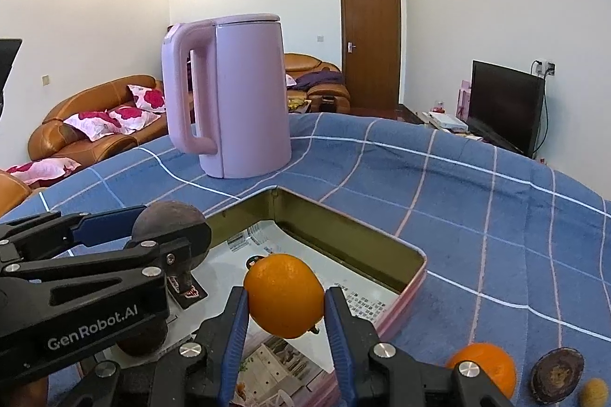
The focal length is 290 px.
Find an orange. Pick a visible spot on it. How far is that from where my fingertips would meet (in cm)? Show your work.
Where the fingertips would meet: pixel (285, 299), depth ≈ 12.9 cm
Orange: pixel (286, 296), depth ≈ 11.5 cm
Forward = object depth − fingertip depth = 11.5 − 12.9 = -1.4 cm
Right of the fingertips ≈ 0.0 cm
Down from the fingertips ≈ -0.6 cm
Straight-line distance = √(forward² + right² + down²) = √((-1.4)² + 0.0² + (-0.6)²) = 1.5 cm
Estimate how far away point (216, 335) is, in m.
0.086
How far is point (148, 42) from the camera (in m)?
3.087
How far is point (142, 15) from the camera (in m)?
2.818
